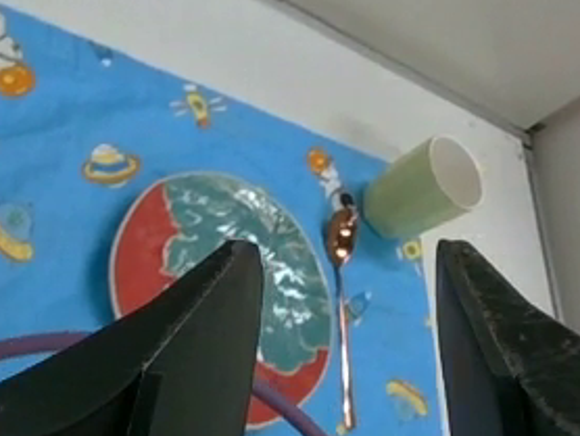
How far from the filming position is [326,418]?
720mm

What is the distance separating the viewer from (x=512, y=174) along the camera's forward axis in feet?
3.571

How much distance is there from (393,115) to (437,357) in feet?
0.953

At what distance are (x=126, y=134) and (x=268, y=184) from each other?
14.9cm

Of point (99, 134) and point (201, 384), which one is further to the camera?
point (99, 134)

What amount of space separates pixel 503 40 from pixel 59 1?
0.559 metres

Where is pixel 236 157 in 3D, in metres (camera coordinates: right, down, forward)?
(-0.048, -0.057, 0.767)

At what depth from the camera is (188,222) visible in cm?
69.0

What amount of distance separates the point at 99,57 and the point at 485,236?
0.513 metres

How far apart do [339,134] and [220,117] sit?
0.521 ft

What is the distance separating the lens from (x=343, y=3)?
93.8 cm

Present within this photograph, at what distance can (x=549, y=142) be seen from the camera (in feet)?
3.857

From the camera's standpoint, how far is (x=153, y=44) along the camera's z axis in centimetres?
75.5

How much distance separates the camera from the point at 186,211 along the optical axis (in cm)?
69.0

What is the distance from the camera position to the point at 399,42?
1.006 m

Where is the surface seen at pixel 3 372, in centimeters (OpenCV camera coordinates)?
(-18.5, 10.0, 55.9)

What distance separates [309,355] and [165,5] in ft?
1.171

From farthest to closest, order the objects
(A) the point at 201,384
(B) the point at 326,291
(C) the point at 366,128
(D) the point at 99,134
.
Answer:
1. (C) the point at 366,128
2. (B) the point at 326,291
3. (D) the point at 99,134
4. (A) the point at 201,384

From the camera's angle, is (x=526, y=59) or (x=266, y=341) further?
(x=526, y=59)

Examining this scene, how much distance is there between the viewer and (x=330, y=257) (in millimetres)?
794

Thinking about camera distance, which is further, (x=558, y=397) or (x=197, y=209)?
(x=197, y=209)

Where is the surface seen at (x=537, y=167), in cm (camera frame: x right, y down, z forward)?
(36.1, -7.3, 116.1)

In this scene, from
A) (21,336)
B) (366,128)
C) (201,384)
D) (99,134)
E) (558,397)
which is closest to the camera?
(558,397)
